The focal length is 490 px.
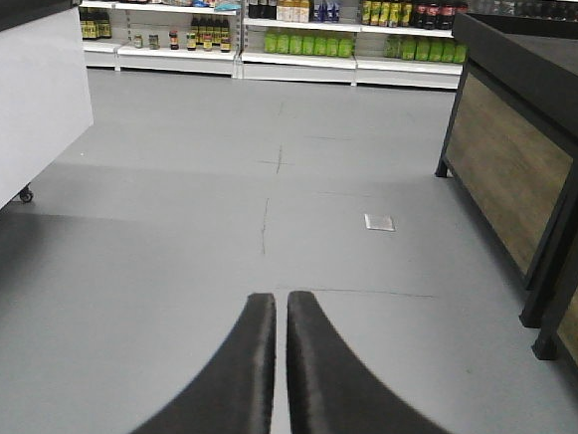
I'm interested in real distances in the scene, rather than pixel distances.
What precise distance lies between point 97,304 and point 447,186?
1.664m

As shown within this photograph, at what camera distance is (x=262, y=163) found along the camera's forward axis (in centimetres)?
248.8

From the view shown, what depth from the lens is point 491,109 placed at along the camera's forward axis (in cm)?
187.7

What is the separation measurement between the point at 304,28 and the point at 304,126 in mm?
1176

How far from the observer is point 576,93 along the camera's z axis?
1.215m

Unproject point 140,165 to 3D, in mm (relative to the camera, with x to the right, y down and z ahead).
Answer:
(-720, -249, 2373)

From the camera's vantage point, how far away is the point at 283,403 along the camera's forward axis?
1.242 metres

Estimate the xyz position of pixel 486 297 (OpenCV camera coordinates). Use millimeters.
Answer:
(656, 266, 1668)

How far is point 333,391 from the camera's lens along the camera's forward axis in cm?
7.7

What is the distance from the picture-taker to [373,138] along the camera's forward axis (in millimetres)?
2895

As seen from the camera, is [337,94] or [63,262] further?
[337,94]

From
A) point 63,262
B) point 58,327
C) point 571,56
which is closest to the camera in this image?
point 58,327

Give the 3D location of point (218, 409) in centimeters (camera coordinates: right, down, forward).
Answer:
(-1.0, 2.7, 7.0)

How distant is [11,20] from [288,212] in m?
1.189

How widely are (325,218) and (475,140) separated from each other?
686mm

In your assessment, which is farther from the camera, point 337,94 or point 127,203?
point 337,94

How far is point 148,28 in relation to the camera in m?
4.006

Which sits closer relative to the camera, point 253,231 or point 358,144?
point 253,231

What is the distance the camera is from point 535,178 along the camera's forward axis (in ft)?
5.067

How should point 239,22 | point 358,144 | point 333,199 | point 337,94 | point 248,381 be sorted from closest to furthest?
1. point 248,381
2. point 333,199
3. point 358,144
4. point 337,94
5. point 239,22

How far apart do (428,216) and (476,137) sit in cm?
37.4

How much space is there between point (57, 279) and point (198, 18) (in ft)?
9.661

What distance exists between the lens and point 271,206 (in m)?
2.111
